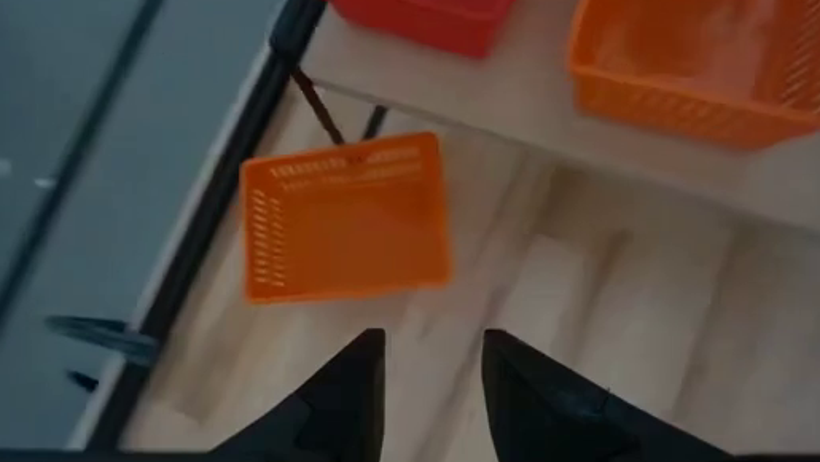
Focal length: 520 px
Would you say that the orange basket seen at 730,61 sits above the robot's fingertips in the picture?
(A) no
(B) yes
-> (B)
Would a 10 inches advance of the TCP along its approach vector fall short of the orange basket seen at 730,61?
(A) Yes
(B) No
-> (B)
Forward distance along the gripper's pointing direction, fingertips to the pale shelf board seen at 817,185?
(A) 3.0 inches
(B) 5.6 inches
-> (B)
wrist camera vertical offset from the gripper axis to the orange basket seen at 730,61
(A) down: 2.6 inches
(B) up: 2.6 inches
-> (B)
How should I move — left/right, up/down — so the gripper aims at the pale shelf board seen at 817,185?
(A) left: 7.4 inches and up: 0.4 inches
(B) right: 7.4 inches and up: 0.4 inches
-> (B)
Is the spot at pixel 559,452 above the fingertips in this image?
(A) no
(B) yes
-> (A)
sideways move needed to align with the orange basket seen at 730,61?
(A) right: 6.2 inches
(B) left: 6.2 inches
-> (A)
